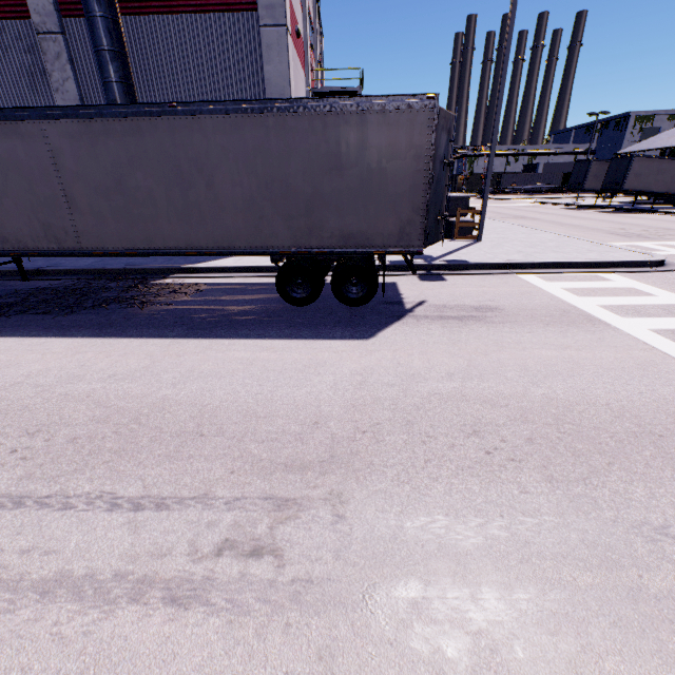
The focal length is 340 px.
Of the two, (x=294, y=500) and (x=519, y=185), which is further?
(x=519, y=185)

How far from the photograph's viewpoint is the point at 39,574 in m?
2.44

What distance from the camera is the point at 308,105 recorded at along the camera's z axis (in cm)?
622

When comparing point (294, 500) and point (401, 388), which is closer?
point (294, 500)

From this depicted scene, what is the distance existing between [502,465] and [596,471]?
853 millimetres

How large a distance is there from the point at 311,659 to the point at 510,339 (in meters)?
5.48

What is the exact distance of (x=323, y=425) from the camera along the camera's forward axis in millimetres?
3908

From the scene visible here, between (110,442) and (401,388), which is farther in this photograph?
(401,388)

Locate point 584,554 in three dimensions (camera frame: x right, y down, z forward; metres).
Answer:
(1.83, 1.61, 2.50)

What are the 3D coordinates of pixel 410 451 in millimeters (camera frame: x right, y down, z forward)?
(759, 1185, 3496)

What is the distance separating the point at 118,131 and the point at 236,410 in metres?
6.26

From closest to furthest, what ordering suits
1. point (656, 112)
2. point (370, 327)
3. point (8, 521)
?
point (8, 521)
point (370, 327)
point (656, 112)

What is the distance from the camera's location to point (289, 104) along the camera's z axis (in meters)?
6.23

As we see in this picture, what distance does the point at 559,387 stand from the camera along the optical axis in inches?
179

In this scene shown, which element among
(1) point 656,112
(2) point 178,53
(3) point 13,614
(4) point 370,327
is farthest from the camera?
(1) point 656,112

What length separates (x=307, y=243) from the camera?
7242 millimetres

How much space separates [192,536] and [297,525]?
2.74 ft

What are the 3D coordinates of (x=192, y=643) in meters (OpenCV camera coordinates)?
(-0.88, 1.86, 2.05)

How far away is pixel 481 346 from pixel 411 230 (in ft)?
9.33

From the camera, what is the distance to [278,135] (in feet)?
21.2

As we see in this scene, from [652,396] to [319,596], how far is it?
4.74m

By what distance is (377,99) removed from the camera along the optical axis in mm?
6160

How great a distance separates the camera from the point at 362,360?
5.36 meters
